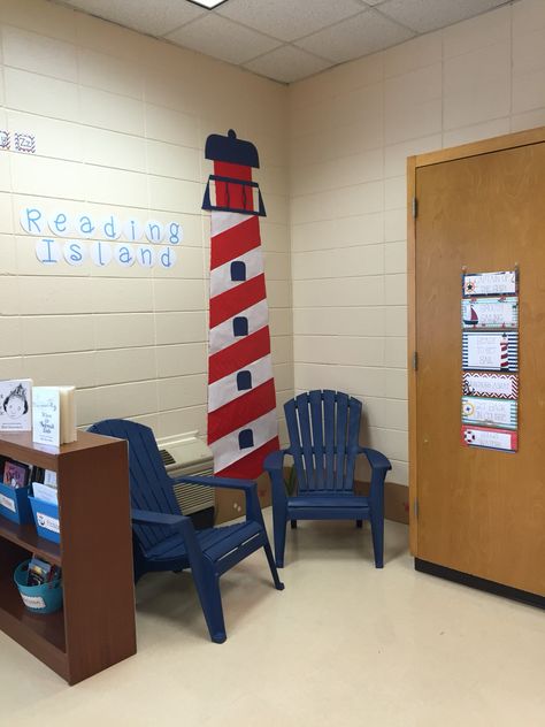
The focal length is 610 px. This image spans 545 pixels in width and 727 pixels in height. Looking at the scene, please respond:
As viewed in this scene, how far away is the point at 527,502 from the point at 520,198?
142 cm

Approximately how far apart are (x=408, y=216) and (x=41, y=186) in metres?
1.90

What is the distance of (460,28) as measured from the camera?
347 centimetres

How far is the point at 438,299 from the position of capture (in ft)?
10.2

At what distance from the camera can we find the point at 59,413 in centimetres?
251

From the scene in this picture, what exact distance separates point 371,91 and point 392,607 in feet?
10.1

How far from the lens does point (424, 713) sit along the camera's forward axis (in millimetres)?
2219

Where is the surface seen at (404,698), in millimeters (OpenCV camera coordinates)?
(495, 1261, 2299)

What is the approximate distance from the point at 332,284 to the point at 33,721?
305cm

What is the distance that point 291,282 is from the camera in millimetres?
4516

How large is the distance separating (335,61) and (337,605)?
10.9 ft

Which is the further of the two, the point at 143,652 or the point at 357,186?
the point at 357,186

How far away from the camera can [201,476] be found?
3473mm

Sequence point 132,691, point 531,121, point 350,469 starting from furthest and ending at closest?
point 350,469, point 531,121, point 132,691

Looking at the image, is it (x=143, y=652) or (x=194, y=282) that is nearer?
(x=143, y=652)

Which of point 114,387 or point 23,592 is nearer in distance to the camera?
point 23,592

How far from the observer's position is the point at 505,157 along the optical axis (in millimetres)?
2830

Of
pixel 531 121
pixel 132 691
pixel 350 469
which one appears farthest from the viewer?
pixel 350 469

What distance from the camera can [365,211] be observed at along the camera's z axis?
4035mm

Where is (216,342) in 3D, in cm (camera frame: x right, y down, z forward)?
(-37, -14, 403)

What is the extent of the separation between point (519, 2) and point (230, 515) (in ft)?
11.4

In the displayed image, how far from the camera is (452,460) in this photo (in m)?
3.12

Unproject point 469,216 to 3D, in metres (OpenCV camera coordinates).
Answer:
(0.96, -0.71, 2.96)
